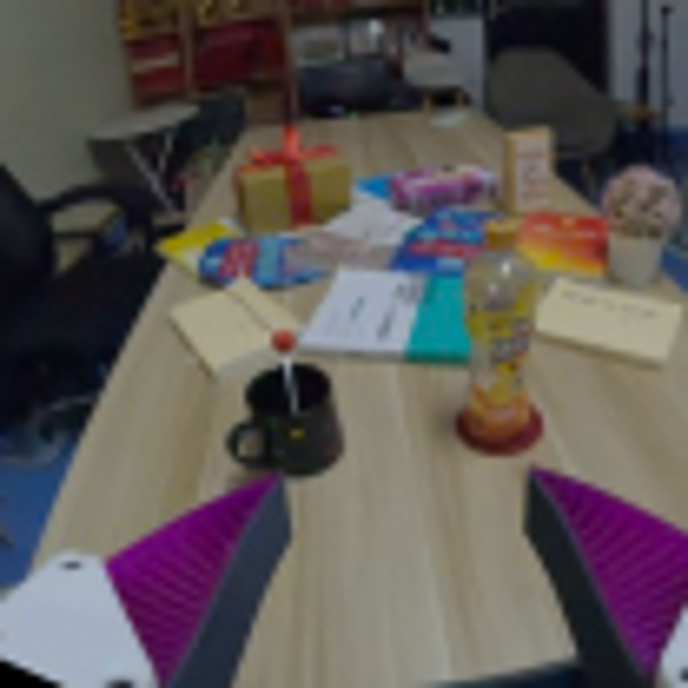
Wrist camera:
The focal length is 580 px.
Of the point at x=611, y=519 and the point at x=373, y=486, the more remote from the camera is the point at x=373, y=486.
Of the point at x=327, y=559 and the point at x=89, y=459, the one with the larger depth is the point at x=89, y=459.
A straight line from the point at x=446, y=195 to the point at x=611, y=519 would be 1.02 m long.
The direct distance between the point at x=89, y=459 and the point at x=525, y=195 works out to 0.86 m.
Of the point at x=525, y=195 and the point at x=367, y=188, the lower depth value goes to the point at x=525, y=195.
